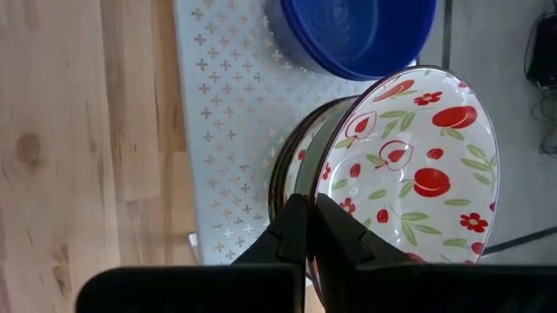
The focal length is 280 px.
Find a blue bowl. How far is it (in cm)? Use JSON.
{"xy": [354, 39], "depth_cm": 22.6}
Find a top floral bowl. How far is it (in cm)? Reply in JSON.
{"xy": [403, 163], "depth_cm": 16.6}
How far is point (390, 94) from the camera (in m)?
0.13
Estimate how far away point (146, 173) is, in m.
0.30
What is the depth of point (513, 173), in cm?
228.6
